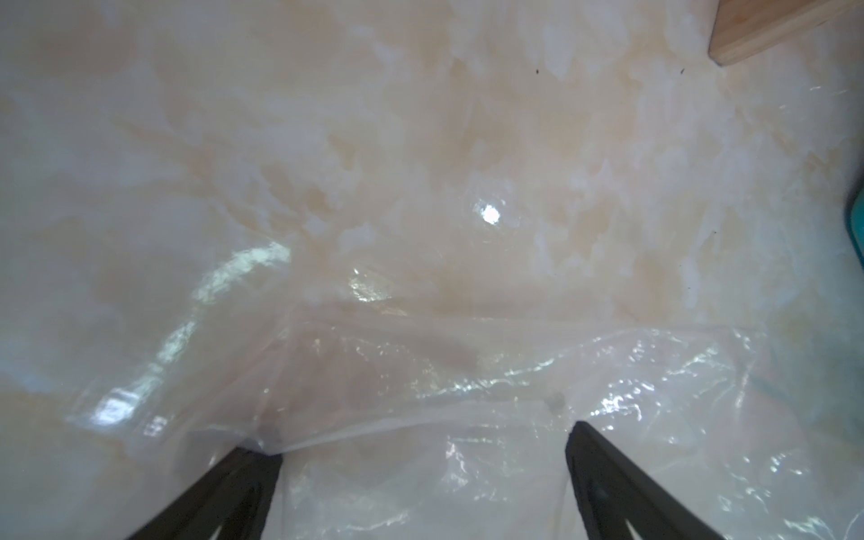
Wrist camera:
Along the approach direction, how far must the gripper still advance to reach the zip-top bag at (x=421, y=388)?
1.9 centimetres
